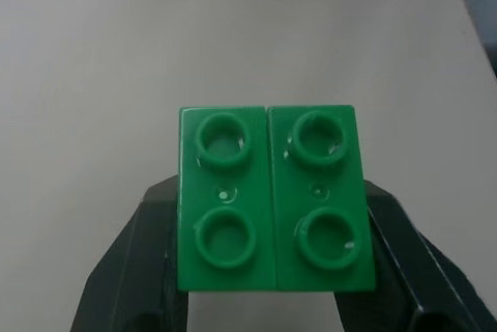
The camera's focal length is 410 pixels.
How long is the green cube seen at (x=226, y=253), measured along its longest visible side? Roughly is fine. 0.03 metres.
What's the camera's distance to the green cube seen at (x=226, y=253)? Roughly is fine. 0.07 metres.
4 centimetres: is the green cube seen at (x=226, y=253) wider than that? No.
